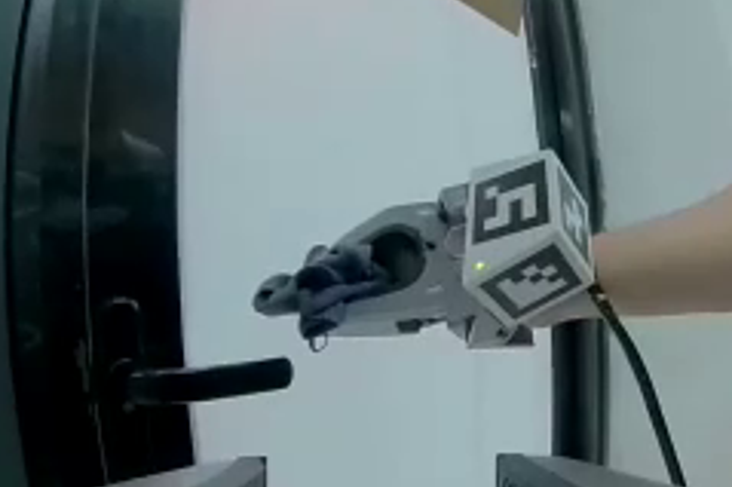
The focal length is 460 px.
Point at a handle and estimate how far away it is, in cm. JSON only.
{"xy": [191, 381], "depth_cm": 28.4}
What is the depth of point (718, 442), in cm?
72.7
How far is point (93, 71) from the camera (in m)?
0.272
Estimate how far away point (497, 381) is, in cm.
68.0
